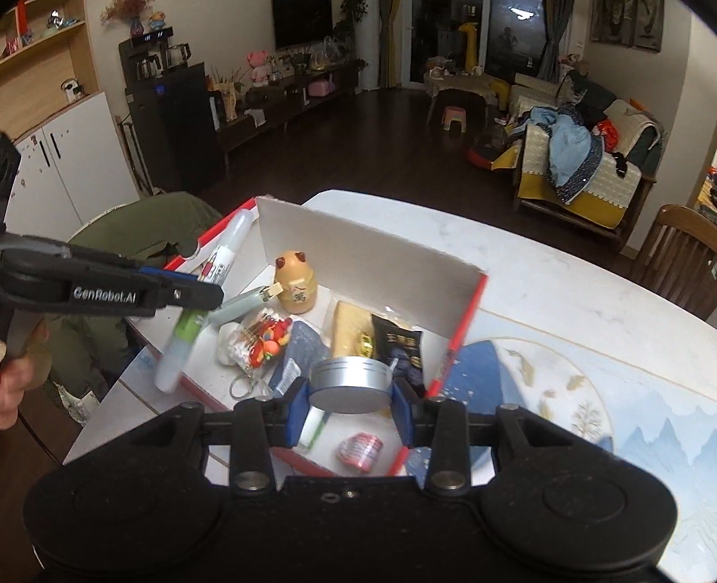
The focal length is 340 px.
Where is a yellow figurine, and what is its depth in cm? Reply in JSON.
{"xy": [296, 283], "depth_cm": 35.5}
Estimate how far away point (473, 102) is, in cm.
269.6
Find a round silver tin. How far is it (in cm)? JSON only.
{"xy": [349, 380], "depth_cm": 12.9}
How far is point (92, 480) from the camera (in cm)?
4.4
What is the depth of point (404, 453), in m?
0.186
